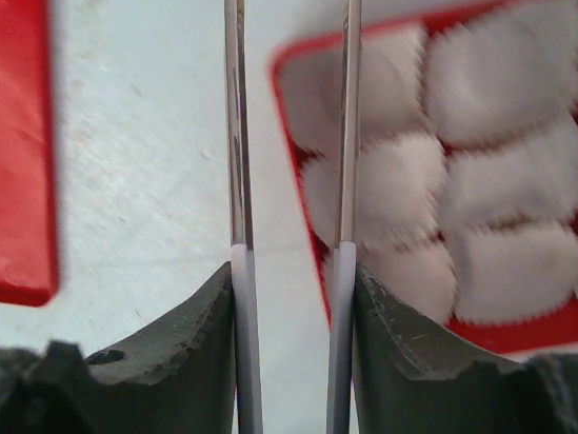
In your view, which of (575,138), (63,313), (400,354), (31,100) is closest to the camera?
(400,354)

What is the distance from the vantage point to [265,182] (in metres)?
0.299

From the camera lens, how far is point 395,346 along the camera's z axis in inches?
3.12

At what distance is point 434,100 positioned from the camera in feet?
0.853

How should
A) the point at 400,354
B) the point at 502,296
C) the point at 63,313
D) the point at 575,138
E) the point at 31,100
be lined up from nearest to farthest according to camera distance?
the point at 400,354
the point at 575,138
the point at 31,100
the point at 502,296
the point at 63,313

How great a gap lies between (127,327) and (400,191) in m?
0.228

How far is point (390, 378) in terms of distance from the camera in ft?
0.238

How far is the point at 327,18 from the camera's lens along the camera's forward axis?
260 mm

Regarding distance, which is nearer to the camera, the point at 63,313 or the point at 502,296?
the point at 502,296

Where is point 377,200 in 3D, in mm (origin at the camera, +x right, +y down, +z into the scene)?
(57, -10, 291)

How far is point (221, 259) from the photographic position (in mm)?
323

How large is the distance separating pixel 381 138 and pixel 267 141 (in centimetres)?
7.2

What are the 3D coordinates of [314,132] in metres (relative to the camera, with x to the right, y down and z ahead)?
(0.015, -0.051, 0.271)

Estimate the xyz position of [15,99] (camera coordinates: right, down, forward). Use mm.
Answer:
(-171, -73, 283)

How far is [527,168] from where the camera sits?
0.886 feet

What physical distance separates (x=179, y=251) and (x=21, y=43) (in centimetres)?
16.0

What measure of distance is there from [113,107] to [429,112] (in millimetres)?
194

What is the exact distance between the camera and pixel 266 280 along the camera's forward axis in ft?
1.075

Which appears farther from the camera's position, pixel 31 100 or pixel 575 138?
pixel 31 100

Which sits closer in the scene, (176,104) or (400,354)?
(400,354)

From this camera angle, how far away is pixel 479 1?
24.9 cm

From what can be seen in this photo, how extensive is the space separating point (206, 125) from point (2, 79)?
0.128 meters

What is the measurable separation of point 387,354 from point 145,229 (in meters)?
0.267
